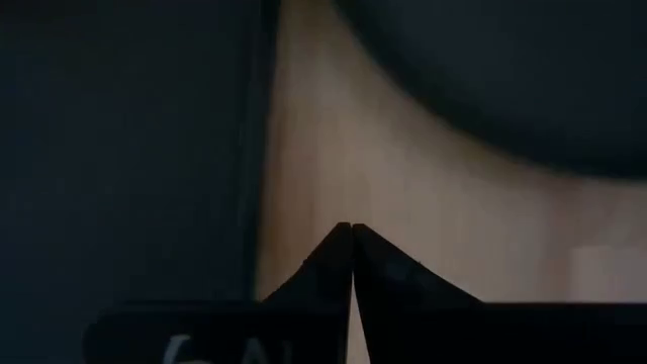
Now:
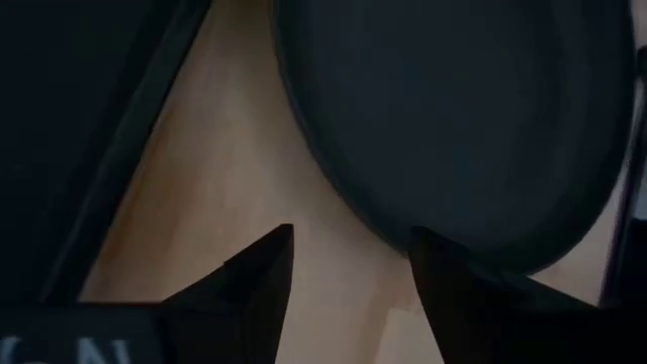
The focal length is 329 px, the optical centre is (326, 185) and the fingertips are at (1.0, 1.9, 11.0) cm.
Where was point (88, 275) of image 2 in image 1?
[258, 260]
